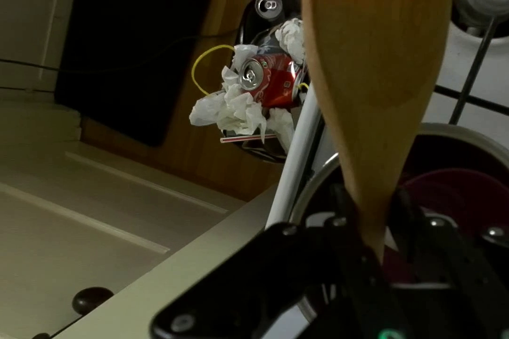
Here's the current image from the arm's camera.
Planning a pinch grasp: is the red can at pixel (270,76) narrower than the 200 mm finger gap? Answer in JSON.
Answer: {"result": true}
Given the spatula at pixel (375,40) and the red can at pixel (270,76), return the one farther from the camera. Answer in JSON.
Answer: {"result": "red can"}
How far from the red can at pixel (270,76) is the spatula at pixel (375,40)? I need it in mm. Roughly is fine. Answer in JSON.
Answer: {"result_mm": 497}
